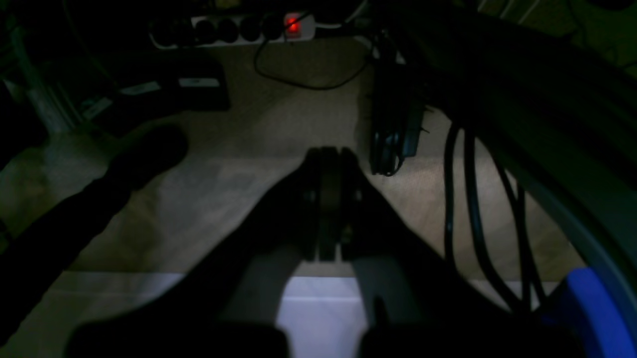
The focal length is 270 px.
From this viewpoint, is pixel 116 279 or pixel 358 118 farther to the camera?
pixel 116 279

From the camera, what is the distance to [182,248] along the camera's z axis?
3.100 feet

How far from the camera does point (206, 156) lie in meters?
0.71

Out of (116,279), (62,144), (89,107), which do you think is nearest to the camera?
(89,107)

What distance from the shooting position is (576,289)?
0.11 metres

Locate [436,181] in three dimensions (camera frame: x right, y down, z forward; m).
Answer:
(0.311, -0.002, 0.749)

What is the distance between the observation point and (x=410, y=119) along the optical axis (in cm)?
58.0

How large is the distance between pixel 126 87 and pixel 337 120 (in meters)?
0.43

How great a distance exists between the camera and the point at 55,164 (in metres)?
0.74

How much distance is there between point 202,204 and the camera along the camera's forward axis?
2.676 ft

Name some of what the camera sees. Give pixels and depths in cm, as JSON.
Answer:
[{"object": "power strip", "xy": [233, 29], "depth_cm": 40.9}]

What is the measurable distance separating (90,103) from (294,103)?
402 millimetres

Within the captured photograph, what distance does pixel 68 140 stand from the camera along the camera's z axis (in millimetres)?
685

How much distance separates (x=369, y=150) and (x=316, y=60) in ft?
0.79

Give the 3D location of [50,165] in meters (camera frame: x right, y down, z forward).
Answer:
(-0.761, -0.046, 0.740)

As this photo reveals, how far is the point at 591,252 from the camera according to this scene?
0.11 metres

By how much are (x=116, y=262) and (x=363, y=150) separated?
1.04 meters

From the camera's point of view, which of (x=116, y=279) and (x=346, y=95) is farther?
(x=116, y=279)
